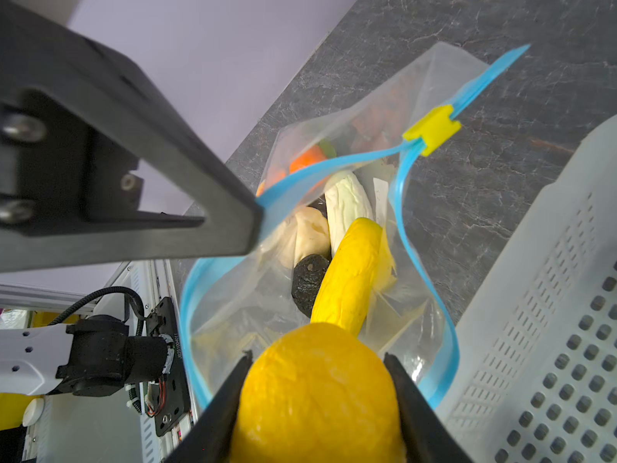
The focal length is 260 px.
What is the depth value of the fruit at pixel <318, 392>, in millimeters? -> I'd estimate 63 millimeters.
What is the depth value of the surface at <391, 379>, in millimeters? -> I'd estimate 79 millimeters.
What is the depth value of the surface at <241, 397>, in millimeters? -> I'd estimate 74 millimeters.
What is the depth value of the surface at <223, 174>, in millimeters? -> I'd estimate 80 millimeters.
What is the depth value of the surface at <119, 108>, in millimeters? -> I'd estimate 69 millimeters.
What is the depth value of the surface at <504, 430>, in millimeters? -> I'd estimate 199 millimeters.
